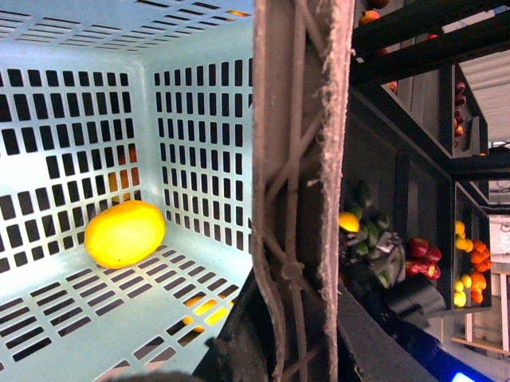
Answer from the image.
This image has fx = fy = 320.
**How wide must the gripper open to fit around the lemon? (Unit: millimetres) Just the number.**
78

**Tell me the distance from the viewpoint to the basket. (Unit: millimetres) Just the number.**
298

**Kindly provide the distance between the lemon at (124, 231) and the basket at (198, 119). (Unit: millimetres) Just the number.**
128

